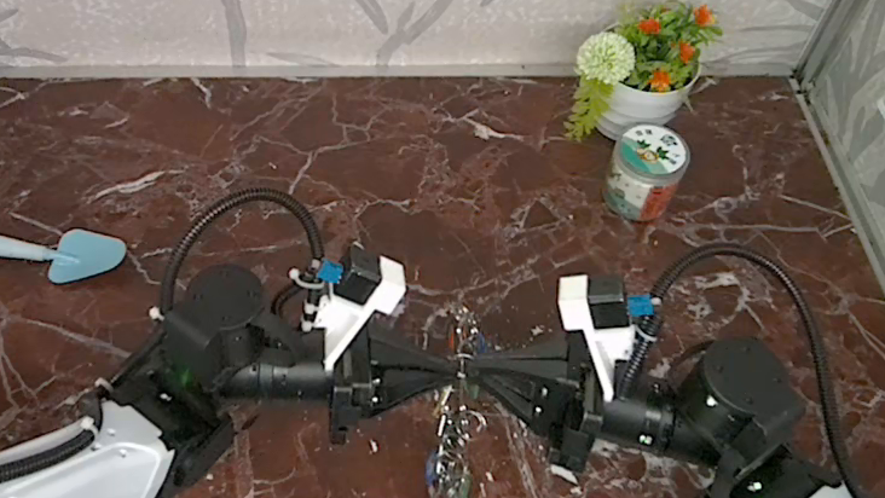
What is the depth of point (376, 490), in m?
0.88
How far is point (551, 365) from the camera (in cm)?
67.8
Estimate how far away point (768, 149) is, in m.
1.17
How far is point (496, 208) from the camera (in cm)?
110.0
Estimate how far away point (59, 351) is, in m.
0.97
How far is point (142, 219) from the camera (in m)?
1.09
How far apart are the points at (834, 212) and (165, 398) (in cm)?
86.2
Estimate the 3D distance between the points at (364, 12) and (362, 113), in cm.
13.9
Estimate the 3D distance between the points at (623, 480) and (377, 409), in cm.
32.8
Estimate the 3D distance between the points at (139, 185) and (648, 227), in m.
0.63
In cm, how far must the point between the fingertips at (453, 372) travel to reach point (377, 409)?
6.7
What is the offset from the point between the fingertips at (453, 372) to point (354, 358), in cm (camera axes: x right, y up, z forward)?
-8.0, 2.1, -3.9
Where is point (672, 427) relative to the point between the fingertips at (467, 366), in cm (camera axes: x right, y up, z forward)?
14.7, -3.3, -4.8
